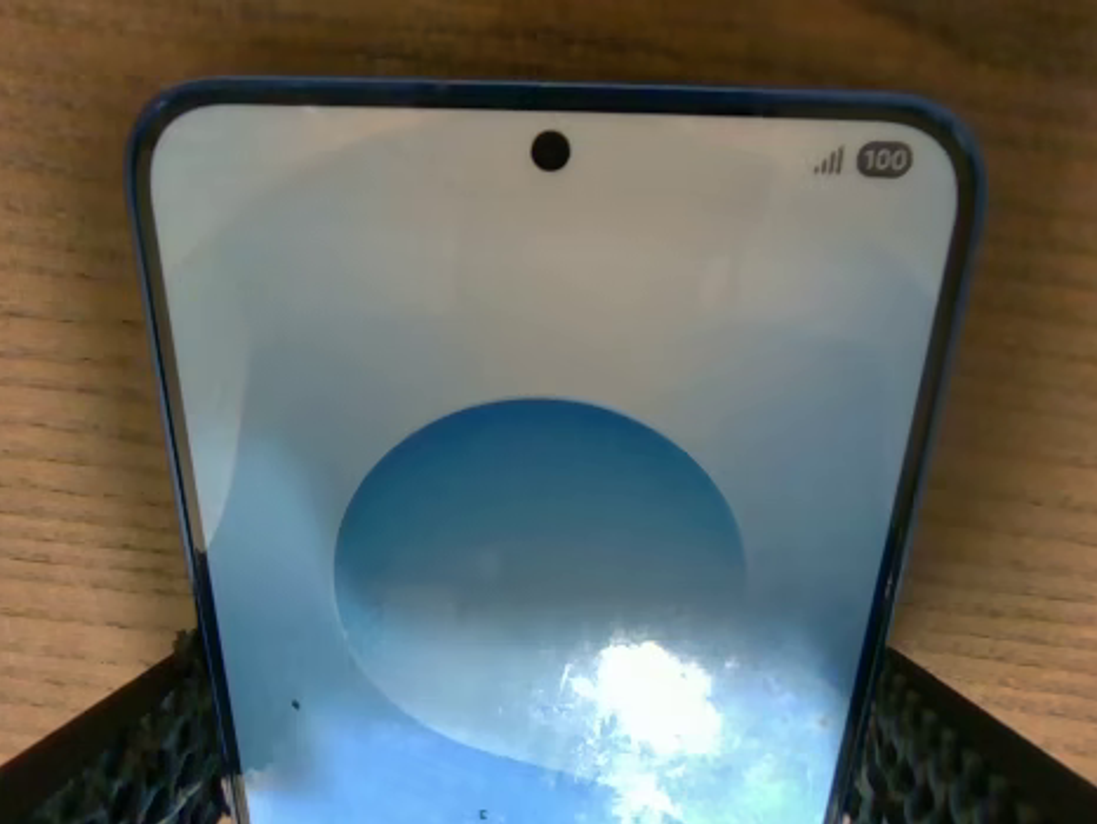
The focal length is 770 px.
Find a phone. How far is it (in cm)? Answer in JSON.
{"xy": [554, 314], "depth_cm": 6.9}
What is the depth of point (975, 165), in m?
0.073
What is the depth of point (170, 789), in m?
0.086
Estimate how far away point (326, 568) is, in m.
0.080
